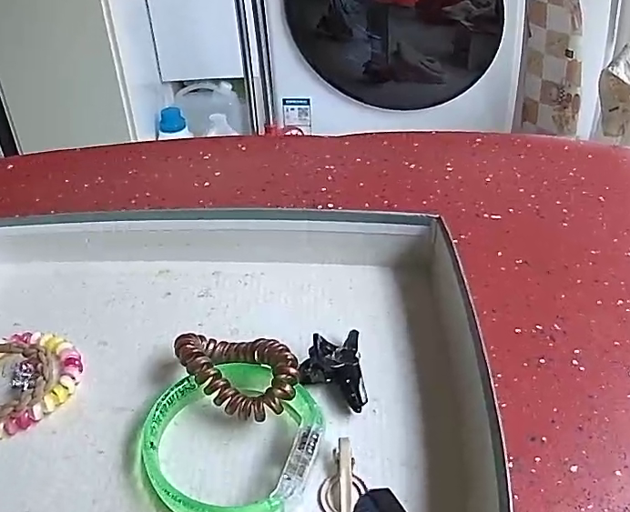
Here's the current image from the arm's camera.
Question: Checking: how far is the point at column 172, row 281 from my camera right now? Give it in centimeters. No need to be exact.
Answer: It's 30cm away.

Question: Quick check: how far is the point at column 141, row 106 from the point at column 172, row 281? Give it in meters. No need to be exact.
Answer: Best guess: 0.90m.

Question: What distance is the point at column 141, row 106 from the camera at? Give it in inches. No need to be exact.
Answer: 43in or so.

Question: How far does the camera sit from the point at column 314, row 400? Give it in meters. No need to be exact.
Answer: Looks like 0.22m.

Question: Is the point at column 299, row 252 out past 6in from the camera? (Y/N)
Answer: Y

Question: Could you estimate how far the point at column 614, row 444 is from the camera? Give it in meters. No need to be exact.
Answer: Approximately 0.23m.

